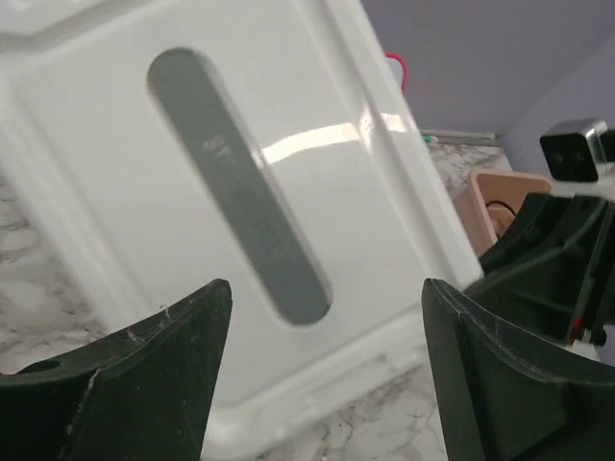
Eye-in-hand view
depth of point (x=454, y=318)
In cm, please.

10.4 cm.

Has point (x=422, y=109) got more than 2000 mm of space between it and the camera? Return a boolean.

False

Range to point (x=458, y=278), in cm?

24.9 cm.

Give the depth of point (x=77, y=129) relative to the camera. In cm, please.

22.2 cm.

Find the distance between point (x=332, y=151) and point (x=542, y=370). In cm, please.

19.0 cm.

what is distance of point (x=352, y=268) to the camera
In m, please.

0.248 m.

